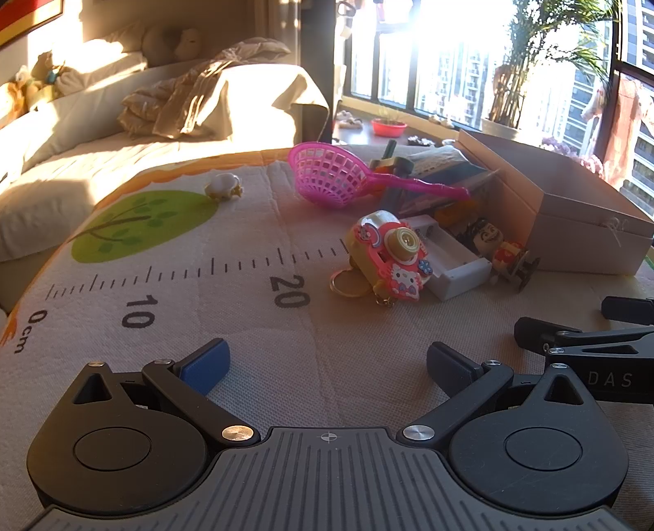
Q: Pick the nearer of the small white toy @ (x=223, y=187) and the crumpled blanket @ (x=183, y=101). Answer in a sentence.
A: It's the small white toy.
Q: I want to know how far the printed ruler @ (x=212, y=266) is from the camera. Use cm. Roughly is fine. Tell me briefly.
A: 21cm from the camera.
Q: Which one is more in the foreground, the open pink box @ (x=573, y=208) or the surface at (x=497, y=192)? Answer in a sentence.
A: The open pink box @ (x=573, y=208) is closer to the camera.
